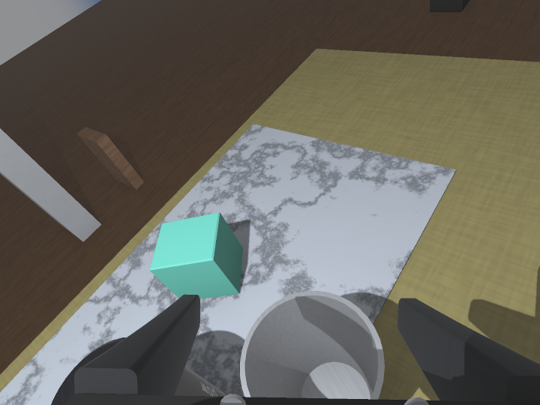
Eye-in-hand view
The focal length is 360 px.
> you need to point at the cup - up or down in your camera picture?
Down
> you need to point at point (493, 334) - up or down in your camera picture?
Down
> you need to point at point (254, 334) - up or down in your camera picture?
Down
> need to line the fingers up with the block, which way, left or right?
Left
